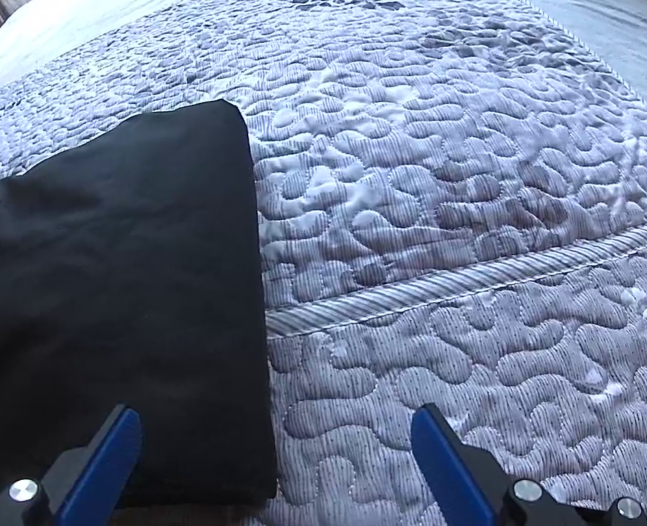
Measured point to point, the quilted bedspread seen at [469, 173] and the surface at [421, 263] are 0.068 m apart.
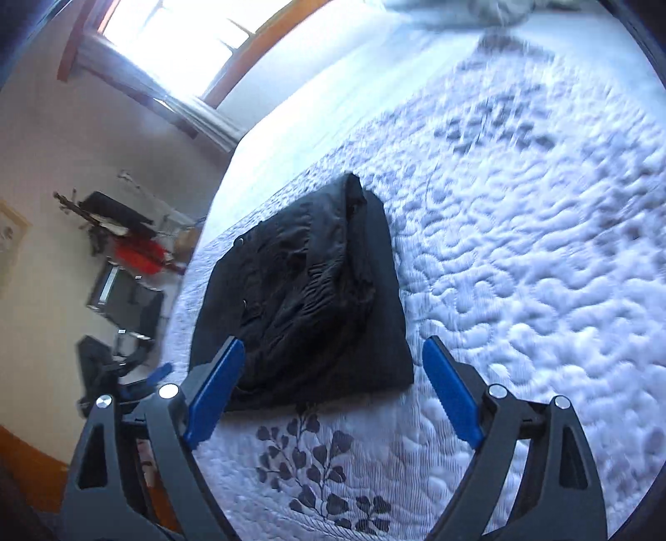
Measured point to point, the surface at [520, 301] and the dark chair seen at [125, 300] are 2.187 m apart.
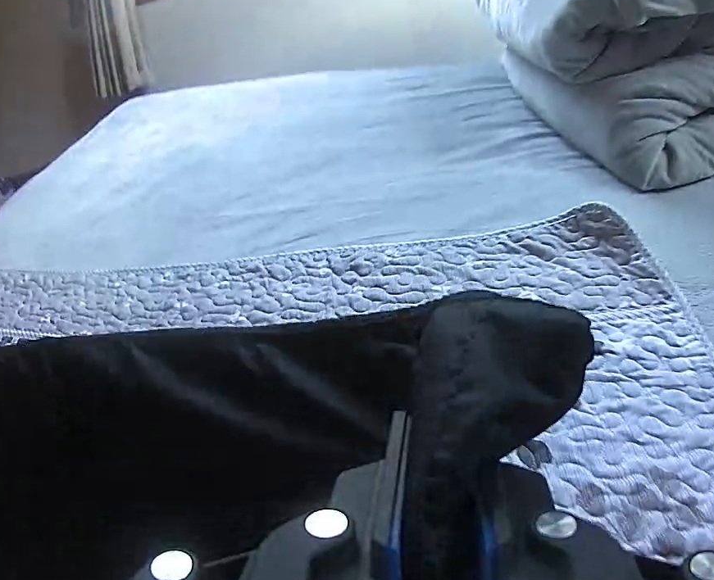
Measured point to point, the surface at [620, 293] and the folded grey duvet seen at [667, 41] are 0.460 m apart.
